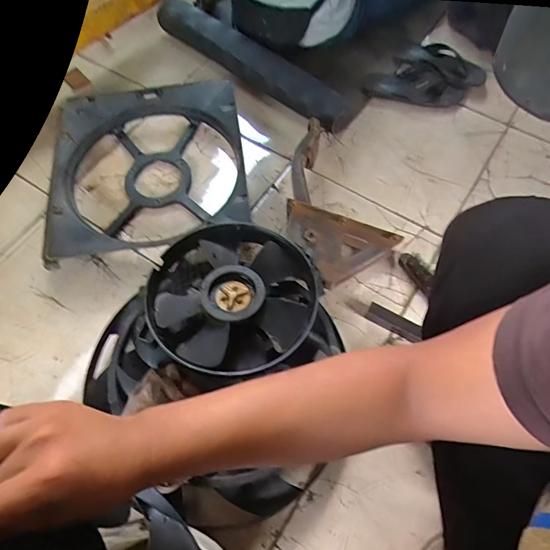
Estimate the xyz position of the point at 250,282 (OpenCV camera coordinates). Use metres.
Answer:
(-0.043, 0.014, 0.728)

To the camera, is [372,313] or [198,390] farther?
[372,313]

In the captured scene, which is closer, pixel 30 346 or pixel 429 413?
pixel 429 413

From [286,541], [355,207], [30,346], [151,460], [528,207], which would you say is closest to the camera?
[151,460]

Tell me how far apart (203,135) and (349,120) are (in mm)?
362

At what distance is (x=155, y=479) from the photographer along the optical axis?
1.090 feet

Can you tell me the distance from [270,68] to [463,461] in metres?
0.924

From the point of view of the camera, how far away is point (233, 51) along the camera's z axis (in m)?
1.010

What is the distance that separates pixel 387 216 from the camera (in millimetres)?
915

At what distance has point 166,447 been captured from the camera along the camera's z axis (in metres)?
0.335

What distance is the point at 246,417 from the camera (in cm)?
35.5

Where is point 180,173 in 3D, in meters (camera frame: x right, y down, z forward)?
(-0.223, -0.238, 0.954)

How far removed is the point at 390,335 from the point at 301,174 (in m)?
0.394

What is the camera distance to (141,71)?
1.224m

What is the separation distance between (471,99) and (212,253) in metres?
0.684

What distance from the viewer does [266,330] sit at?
28.02 inches

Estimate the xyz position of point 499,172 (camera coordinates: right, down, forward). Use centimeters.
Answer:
(49.4, -22.7, 89.1)

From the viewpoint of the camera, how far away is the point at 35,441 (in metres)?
0.292

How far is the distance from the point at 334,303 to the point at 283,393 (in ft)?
1.584

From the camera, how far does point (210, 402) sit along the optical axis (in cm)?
36.5

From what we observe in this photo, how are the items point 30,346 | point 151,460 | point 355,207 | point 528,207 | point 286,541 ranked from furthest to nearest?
point 355,207 > point 30,346 > point 286,541 > point 528,207 > point 151,460

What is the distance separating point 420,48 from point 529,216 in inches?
30.28

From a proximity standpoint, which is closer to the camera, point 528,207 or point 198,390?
point 528,207
